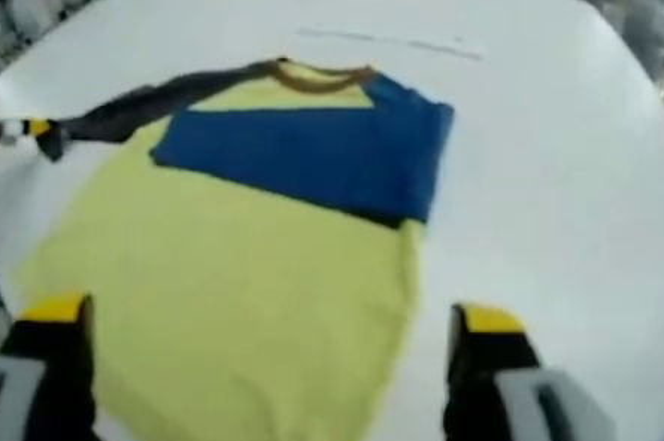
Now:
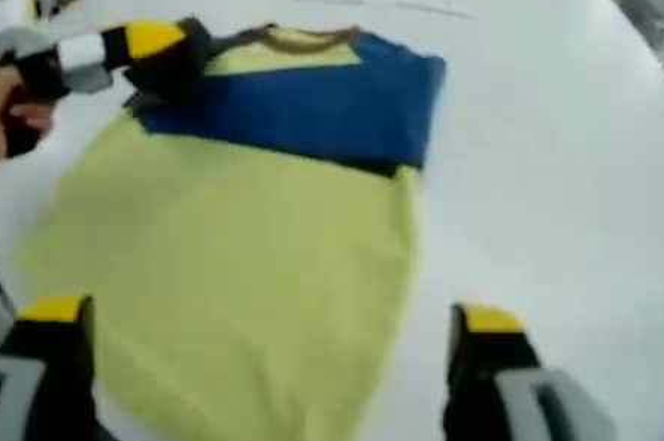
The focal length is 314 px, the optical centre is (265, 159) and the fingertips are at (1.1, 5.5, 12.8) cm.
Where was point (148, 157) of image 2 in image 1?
[154, 188]
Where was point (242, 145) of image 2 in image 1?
[248, 186]
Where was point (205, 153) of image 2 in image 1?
[210, 190]
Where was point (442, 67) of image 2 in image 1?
[450, 116]
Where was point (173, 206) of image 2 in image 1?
[180, 242]
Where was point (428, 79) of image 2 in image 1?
[437, 129]
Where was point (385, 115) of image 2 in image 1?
[392, 166]
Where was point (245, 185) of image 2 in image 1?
[249, 226]
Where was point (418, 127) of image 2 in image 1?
[424, 180]
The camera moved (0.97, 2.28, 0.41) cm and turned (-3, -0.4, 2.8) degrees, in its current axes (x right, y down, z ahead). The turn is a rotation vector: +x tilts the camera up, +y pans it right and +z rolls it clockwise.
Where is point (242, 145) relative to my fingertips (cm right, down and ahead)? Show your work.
Same point in image 1: (248, 186)
Lens distortion: small
Without the rotation = (248, 186) rotated by (3, 0.4, -2.8) degrees = (251, 170)
Parallax in y = 170 - 145 = 25 px
Pixels from centre = 170 - 159 = 11 px
Depth = (focal length · move down - pixels from centre · move ahead) / parallax = (314 · 2.28 - 11 · 0.41) / 25 = (715.92 - 4.51) / 25 = 711.41 / 25 = 28.5 cm
Right of the camera = (x - centre x) · depth / focal length = (242 - 265) · 28.5 / 314 = -2.1 cm
Down from the camera = (y - centre y) · depth / focal length = (145 - 159) · 28.5 / 314 = -1.3 cm
Offset = (right, down, depth) - fingertips = (-2.1, -1.3, 28.5) - (1.1, 5.5, 12.8) = (-3.2, -6.8, 15.7) cm
Between the fingers? no
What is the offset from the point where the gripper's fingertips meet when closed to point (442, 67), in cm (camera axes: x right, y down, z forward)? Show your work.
Same point in image 1: (450, 116)
Lens distortion: too large to triangulate
Depth ≈ 26.4 cm
Right of the camera ≈ 17.4 cm
Down from the camera ≈ -9.1 cm
Offset = (right, down, depth) - fingertips = (17.4, -9.1, 26.4) - (1.1, 5.5, 12.8) = (16.3, -14.6, 13.6) cm
Between the fingers? no
